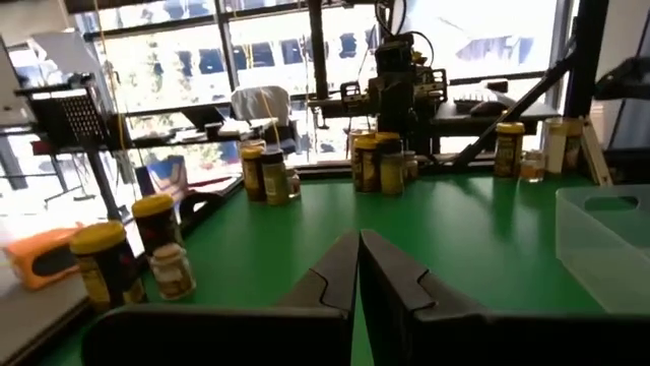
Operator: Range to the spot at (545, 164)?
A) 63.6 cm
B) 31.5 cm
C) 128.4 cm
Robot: A) 63.6 cm
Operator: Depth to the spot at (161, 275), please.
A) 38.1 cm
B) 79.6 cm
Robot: A) 38.1 cm
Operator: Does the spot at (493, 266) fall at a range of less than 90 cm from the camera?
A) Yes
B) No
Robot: A) Yes
